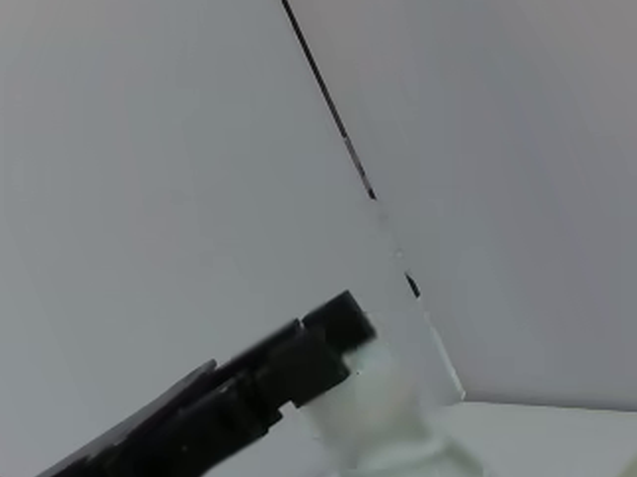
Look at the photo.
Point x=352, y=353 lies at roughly 0.378 m from the camera.
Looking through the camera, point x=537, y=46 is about 0.688 m away.
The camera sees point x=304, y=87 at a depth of 0.911 m.
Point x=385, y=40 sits 0.818 m from the camera.
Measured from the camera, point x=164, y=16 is 0.871 m away.
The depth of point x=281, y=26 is 0.905 m.
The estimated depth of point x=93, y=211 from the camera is 0.848 m.
